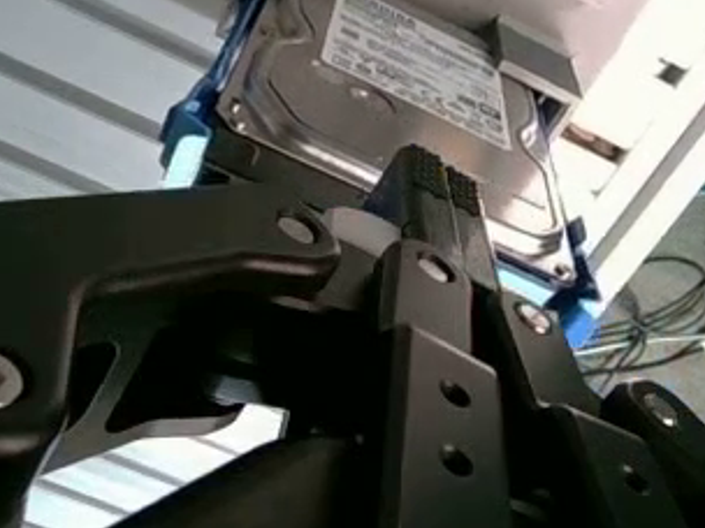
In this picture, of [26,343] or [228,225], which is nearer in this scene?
[26,343]

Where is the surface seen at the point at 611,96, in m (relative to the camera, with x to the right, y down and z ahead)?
(0.104, -0.067, 0.367)

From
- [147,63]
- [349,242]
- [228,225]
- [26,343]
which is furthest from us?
[147,63]

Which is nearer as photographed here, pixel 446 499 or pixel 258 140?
pixel 446 499

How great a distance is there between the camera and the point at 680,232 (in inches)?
52.96

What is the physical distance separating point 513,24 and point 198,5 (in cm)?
12.1

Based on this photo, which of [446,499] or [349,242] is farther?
[349,242]

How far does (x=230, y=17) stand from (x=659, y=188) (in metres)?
0.20

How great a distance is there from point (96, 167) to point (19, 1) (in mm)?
76

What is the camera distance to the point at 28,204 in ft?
0.31

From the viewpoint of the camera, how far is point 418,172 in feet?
0.52

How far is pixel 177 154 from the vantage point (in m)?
0.21

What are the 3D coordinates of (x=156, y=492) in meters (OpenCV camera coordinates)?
(-0.109, 0.127, 0.511)

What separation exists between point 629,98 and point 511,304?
0.872 ft

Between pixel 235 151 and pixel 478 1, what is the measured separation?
6.35 inches

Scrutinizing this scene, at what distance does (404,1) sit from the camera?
337 mm

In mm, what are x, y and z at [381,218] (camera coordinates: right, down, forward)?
(5, -7, 144)

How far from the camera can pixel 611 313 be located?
1.43m

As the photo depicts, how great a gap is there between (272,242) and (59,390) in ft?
0.13

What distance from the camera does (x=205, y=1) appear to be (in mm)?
356

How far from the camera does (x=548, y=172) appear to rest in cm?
27.0

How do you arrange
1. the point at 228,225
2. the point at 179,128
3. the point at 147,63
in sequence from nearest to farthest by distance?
the point at 228,225, the point at 179,128, the point at 147,63

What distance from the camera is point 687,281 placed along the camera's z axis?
1393 millimetres
